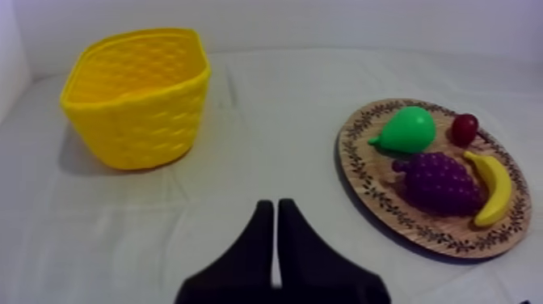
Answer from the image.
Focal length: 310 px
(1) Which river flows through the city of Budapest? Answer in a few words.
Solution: The Danube
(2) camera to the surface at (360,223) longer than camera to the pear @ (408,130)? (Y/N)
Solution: N.
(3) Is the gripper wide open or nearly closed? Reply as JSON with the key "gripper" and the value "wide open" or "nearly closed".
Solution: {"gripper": "nearly closed"}
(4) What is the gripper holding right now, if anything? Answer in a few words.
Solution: Nothing
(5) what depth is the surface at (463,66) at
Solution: Approx. 733 mm.
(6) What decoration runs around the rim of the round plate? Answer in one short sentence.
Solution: A dark, leafy pattern runs around its rim.
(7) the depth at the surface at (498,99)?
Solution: Approx. 605 mm.
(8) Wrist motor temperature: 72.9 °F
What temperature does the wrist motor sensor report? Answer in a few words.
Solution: 72.9 °F
